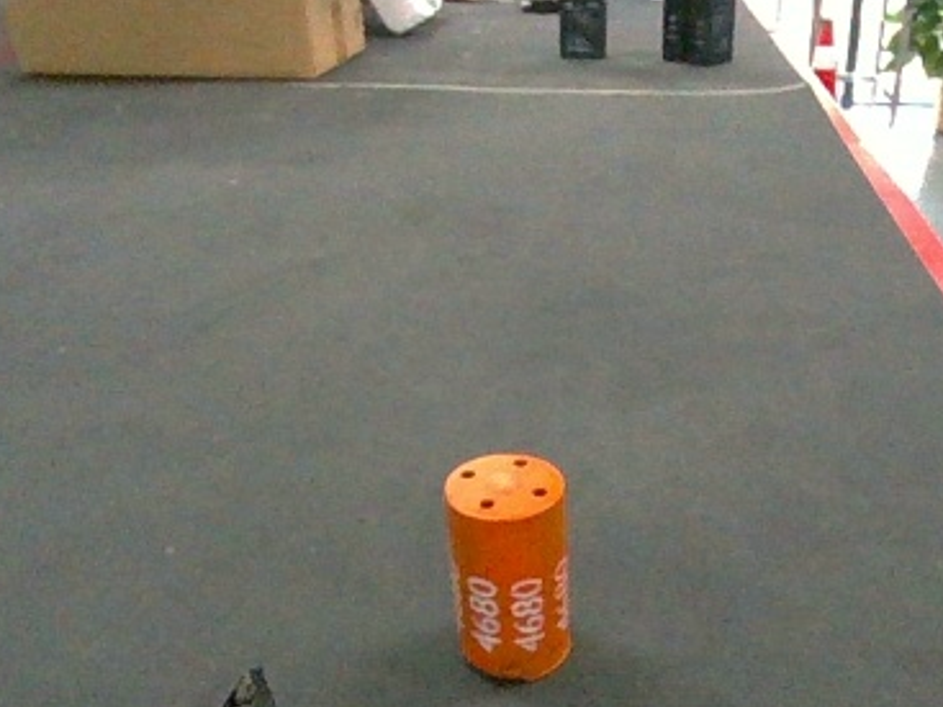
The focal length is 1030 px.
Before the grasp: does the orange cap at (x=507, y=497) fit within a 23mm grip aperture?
no

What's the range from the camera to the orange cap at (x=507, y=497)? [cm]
That's 36.8cm.

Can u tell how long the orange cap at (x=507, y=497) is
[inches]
Roughly 3.4in at its longest.

